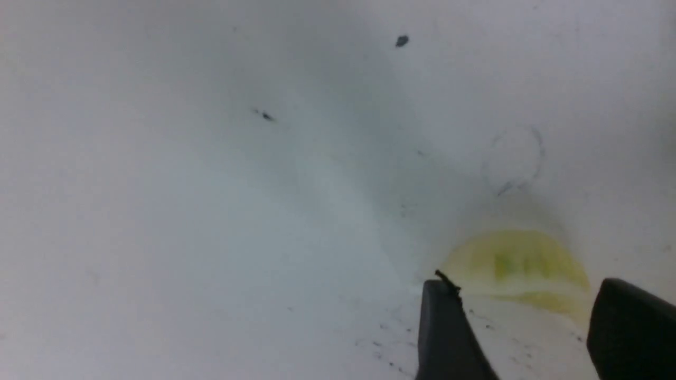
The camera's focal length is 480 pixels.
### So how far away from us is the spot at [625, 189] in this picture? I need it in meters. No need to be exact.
I'd say 0.17 meters.

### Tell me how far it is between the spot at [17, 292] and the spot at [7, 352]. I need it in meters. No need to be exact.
The distance is about 0.02 meters.

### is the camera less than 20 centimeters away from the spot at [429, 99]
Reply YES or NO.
YES

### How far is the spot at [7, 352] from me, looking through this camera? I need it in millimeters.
Looks like 144 millimeters.

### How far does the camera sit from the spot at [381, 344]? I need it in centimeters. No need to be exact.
Maybe 16 centimeters.

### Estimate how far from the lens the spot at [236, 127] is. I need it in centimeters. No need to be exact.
The depth is 15 centimeters.

